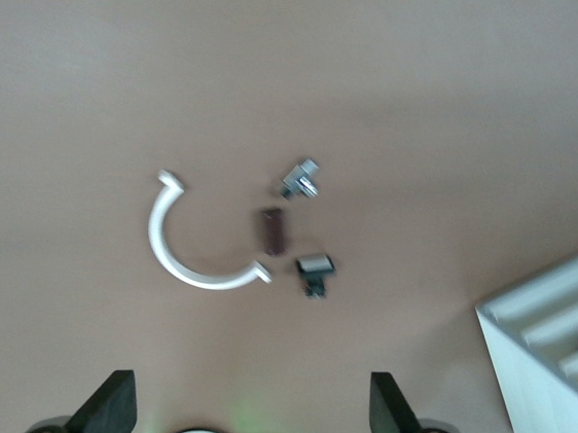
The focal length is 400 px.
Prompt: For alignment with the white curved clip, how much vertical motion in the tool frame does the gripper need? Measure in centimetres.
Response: up 9.9cm

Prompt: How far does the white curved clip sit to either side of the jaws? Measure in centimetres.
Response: left 12.1cm

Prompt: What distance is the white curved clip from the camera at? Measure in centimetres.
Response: 50.0cm

